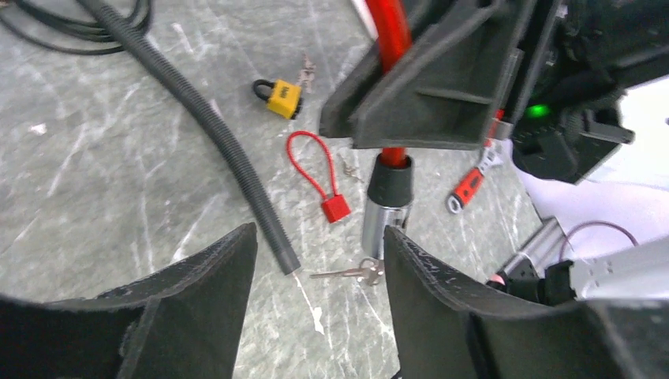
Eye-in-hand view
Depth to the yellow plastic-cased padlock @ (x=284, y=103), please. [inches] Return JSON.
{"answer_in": 18}
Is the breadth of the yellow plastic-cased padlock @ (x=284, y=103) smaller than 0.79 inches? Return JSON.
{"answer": false}
